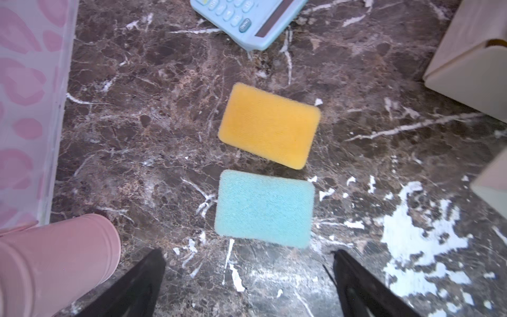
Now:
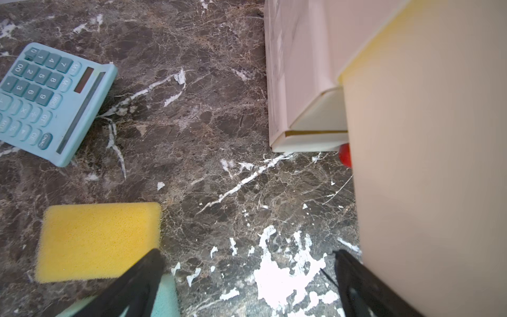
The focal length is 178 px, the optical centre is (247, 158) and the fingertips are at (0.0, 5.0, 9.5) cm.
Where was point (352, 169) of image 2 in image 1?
out of view
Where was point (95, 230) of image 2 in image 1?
[269, 115]
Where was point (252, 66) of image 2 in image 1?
[456, 4]
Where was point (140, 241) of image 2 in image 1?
[302, 139]
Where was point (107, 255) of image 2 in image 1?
[274, 140]
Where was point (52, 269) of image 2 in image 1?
[230, 133]
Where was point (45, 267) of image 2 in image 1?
[225, 129]
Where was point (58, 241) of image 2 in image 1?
[239, 112]
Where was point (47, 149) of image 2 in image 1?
[245, 32]
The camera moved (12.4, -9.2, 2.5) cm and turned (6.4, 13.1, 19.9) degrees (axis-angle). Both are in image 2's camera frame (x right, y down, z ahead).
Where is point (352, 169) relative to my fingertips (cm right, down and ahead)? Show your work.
Same point in image 1: out of view, so can't triangulate
Estimated depth: about 9.2 cm
Right of the camera = (x - centre x) * depth / focal length = (352 - 247) * 9.2 / 178 = 5.4 cm
Down from the camera = (y - centre y) * depth / focal length = (169 - 158) * 9.2 / 178 = 0.6 cm
Offset = (right, down, depth) - fingertips = (5.4, 0.6, 9.2) - (0.0, 5.0, 9.5) = (5.4, -4.4, -0.3) cm
Between the fingers? no
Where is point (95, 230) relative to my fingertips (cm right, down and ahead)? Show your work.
Same point in image 1: (269, 115)
Lens distortion: small
Corrected for the turn = (269, 115) rotated by (-6.4, -13.1, -19.9) degrees = (217, 137)
Disparity in x = 217 - 95 = 122 px
Pixels from centre = 217 - 247 = -30 px
Depth = (focal length * move right - pixels from centre * move ahead) / disparity = (178 * 12.4 - (-30) * 2.5) / 122 = (2207.2 - (-75)) / 122 = 2282.2 / 122 = 18.7 cm
Right of the camera: about -16.0 cm
Down from the camera: about 7.2 cm
Offset = (right, down, depth) - fingertips = (-16.0, 7.2, 18.7) - (0.0, 5.0, 9.5) = (-16.0, 2.2, 9.2) cm
Between the fingers? no
